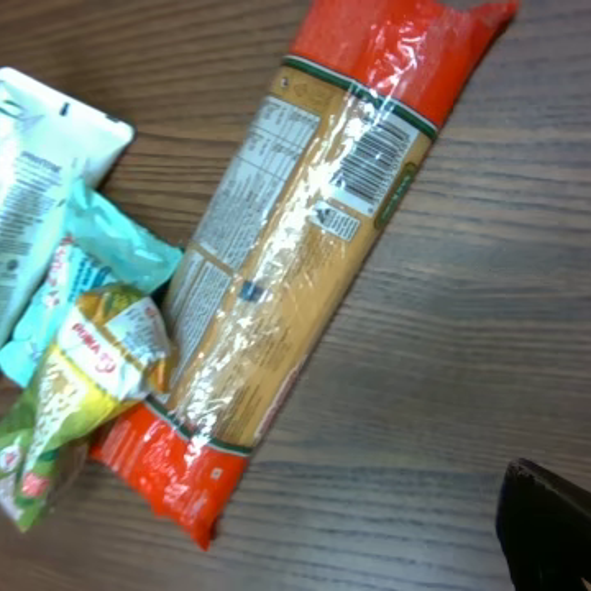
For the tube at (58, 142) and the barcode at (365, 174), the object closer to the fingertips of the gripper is the barcode.
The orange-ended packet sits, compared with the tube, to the right in the photo.
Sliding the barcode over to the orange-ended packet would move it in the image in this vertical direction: up.
